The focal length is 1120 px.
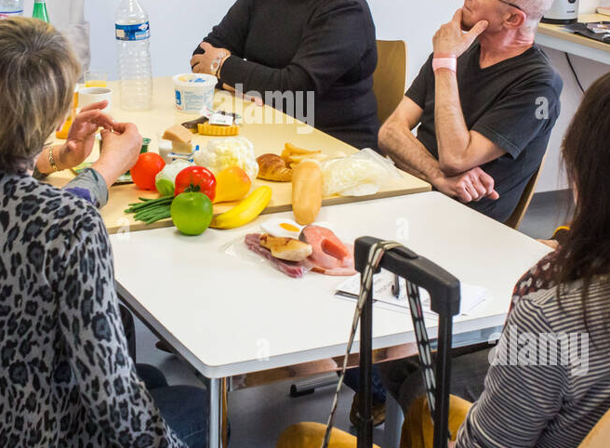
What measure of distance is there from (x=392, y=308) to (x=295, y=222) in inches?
16.0

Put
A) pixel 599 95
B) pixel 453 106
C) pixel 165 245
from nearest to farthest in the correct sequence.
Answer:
pixel 599 95 < pixel 165 245 < pixel 453 106

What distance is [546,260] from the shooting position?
149 centimetres

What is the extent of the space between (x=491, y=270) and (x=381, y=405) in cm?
61

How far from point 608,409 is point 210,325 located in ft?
2.27

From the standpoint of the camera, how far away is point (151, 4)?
3975 millimetres

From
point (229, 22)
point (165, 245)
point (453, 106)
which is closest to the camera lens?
point (165, 245)

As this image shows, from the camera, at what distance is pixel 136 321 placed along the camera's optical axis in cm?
351

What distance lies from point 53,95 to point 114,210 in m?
0.70

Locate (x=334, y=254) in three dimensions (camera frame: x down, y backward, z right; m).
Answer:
(0.06, -2.14, 0.06)

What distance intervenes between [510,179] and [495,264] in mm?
661

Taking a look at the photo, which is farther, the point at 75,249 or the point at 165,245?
the point at 165,245

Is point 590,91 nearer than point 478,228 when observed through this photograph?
Yes

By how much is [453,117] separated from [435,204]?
31 centimetres

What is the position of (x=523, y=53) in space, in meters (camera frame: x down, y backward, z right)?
(-0.43, -2.82, 0.55)

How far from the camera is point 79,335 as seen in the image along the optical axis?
157 cm

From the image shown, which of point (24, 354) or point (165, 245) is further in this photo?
point (165, 245)

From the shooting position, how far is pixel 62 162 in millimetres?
2370

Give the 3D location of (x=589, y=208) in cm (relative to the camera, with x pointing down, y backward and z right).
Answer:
(-2, -144, 36)

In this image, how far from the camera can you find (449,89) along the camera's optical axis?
276 centimetres

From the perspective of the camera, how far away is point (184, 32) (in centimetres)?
407

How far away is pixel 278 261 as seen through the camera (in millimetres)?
2112

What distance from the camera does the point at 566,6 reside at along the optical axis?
180 inches
